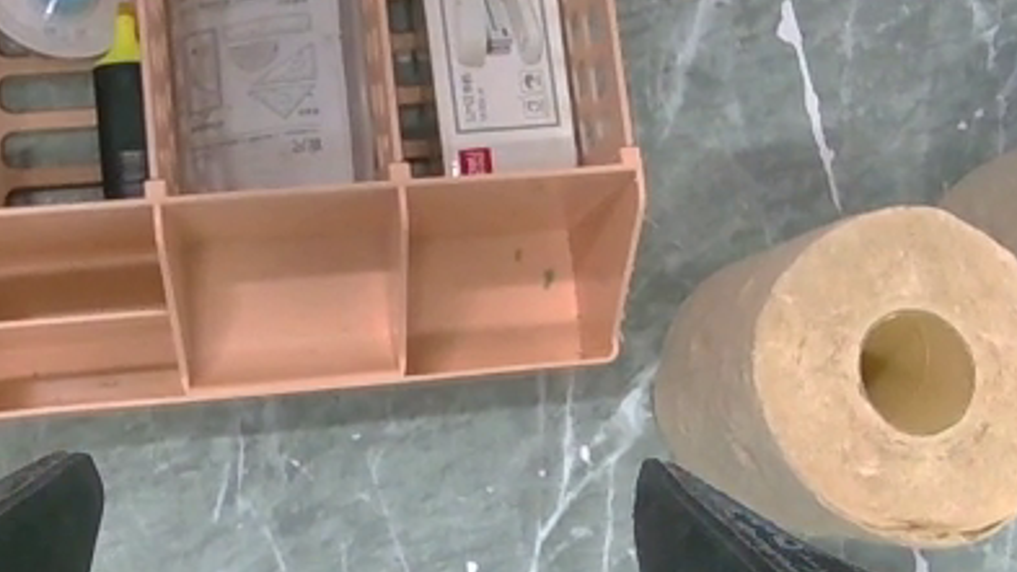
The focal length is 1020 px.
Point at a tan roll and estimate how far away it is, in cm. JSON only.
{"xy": [896, 443], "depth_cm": 32.6}
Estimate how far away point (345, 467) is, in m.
0.413
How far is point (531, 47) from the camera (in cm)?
39.7
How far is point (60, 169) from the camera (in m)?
0.410
